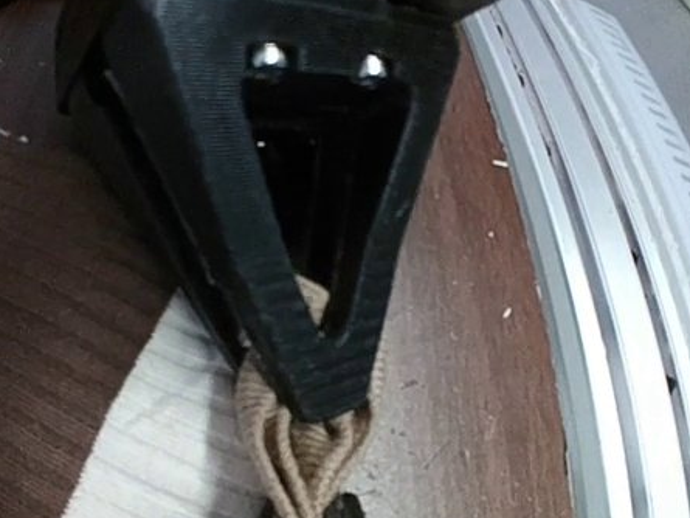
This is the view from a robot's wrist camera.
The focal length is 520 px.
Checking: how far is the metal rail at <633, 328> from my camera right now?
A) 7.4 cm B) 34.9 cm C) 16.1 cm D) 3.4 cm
C)
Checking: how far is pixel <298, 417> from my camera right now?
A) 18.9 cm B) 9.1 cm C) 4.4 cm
B)
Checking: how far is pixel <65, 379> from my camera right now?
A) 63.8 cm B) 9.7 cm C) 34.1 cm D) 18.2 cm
B)
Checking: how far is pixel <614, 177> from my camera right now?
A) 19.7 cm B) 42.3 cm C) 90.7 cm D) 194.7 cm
A)
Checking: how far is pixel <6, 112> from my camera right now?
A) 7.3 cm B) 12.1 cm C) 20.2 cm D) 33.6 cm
B)
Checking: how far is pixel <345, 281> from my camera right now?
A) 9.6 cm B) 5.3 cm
A)
